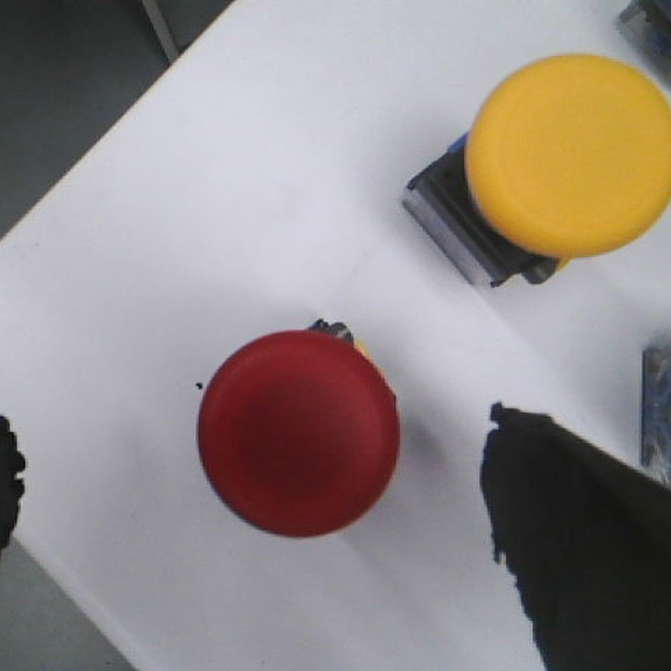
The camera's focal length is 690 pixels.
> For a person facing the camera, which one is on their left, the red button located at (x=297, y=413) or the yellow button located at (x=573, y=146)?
The yellow button.
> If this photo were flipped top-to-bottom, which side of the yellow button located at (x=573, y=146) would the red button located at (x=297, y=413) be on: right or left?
Left.
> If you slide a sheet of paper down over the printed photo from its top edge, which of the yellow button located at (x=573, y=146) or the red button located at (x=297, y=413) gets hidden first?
The yellow button.
